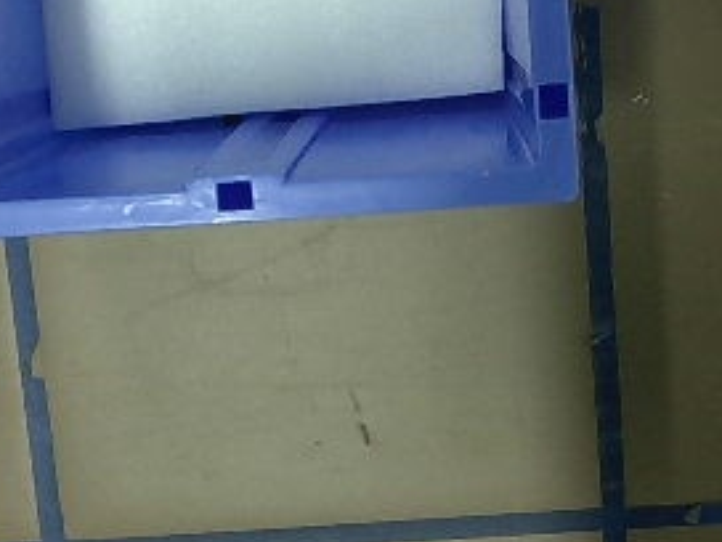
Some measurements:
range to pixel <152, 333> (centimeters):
51.3
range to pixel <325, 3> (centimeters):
43.8
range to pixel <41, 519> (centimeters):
53.8
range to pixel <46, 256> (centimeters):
50.8
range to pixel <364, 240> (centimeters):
49.5
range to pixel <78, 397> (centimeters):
52.2
